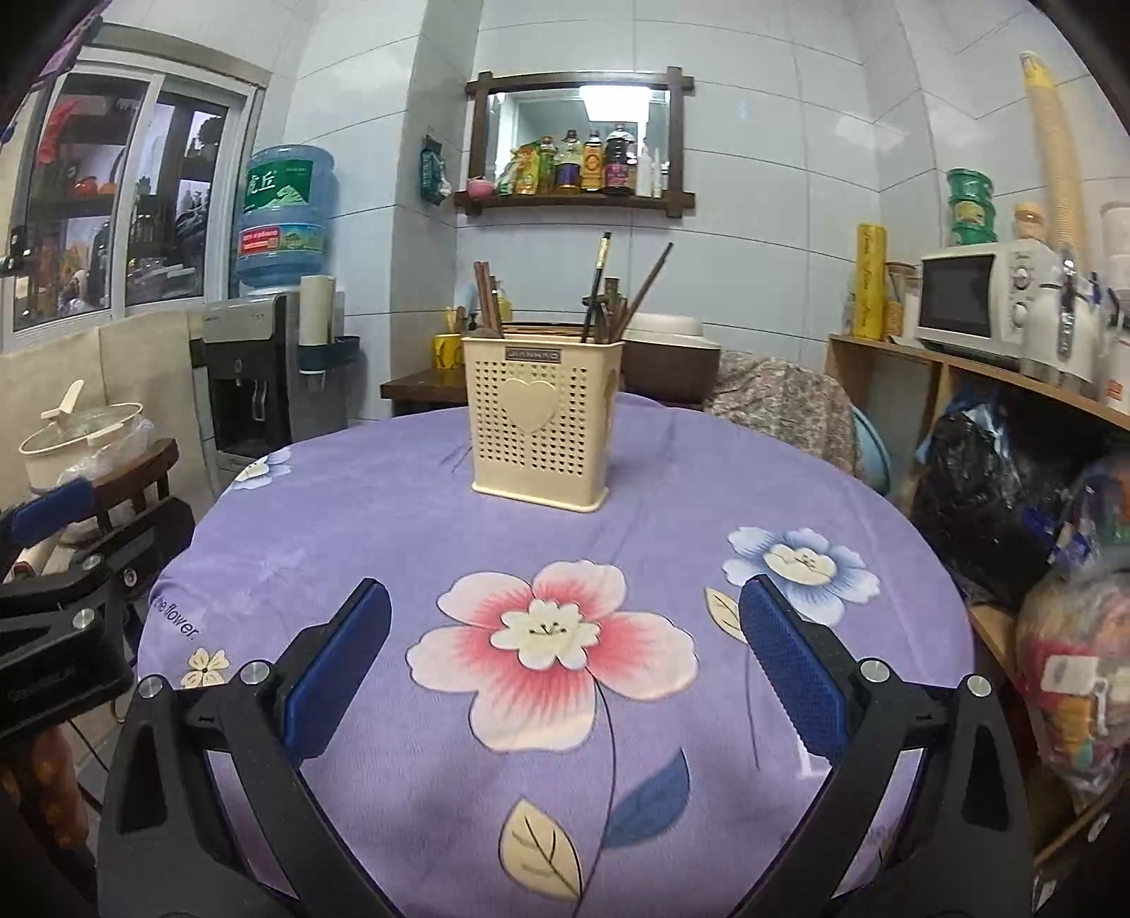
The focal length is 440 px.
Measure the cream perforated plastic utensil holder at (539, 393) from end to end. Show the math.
Physical span: about 13.5 cm
Edge pixels: (470, 415), (610, 428)
Apparent span = sqrt((610 - 470)^2 + (428 - 415)^2) = 141 px
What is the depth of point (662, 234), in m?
1.233
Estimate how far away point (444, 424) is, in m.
0.658
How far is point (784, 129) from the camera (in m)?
1.017
